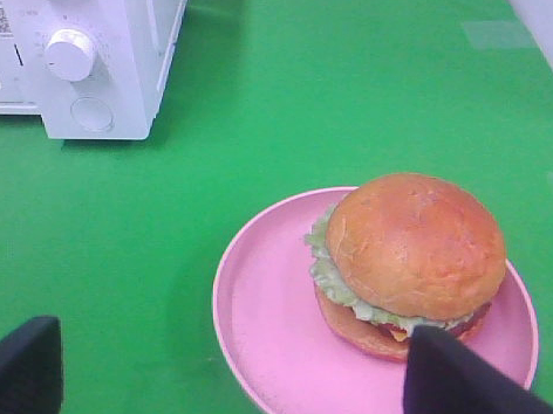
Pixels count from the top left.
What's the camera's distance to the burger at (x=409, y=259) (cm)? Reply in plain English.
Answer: From the lens, the burger at (x=409, y=259) is about 31.1 centimetres away.
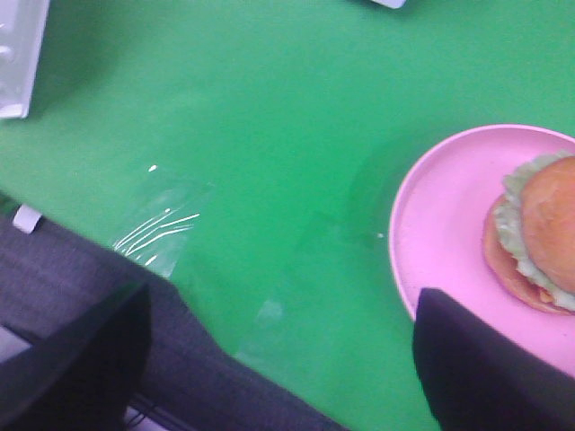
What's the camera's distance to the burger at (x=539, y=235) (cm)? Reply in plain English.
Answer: From the lens, the burger at (x=539, y=235) is about 26.1 centimetres away.
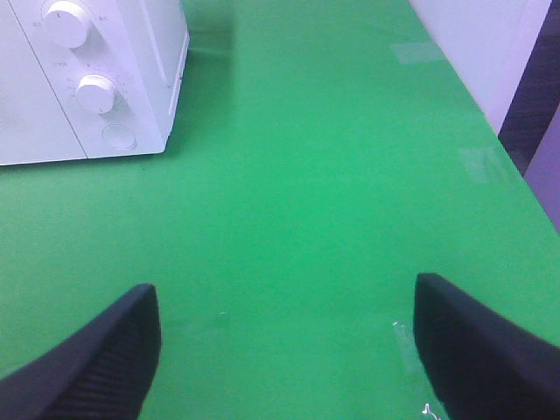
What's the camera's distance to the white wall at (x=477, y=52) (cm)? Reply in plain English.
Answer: From the lens, the white wall at (x=477, y=52) is about 56.9 centimetres away.
